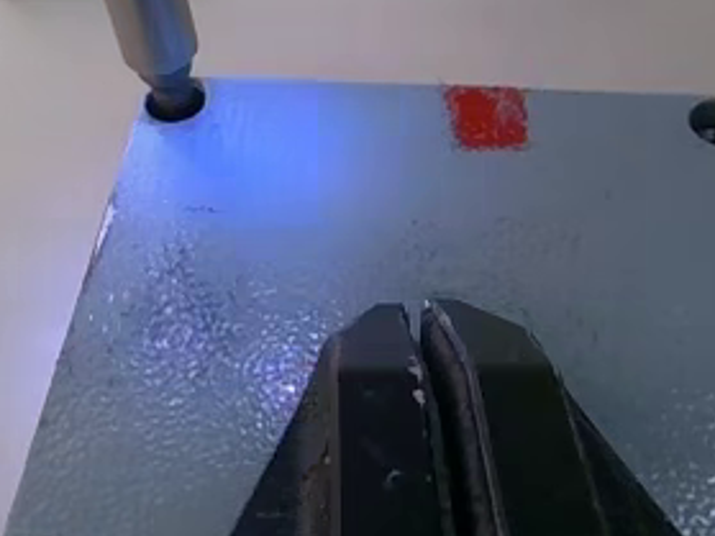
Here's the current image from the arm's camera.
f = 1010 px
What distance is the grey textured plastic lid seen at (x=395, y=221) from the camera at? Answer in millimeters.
116

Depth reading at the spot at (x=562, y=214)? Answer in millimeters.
116

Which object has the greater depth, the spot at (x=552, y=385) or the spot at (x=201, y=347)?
spot at (x=201, y=347)

